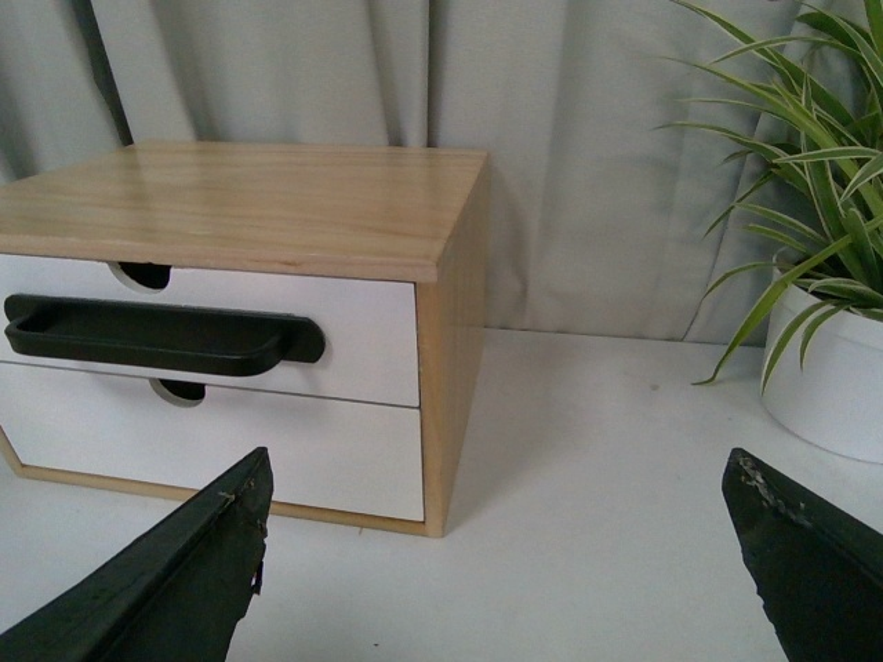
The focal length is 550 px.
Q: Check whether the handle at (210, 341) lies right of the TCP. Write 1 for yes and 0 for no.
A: 0
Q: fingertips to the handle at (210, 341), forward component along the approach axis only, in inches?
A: Roughly 7.1 in
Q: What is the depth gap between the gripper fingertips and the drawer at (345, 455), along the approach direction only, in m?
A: Roughly 0.192 m
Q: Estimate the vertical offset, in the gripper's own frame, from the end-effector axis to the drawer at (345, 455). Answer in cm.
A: Down by 17.4 cm
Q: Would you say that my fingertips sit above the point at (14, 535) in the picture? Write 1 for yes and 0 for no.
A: 1
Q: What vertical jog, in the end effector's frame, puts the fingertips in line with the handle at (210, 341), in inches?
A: Down by 3.2 in
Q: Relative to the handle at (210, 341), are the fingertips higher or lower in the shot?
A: Lower
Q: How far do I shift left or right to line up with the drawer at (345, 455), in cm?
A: Left by 7.1 cm
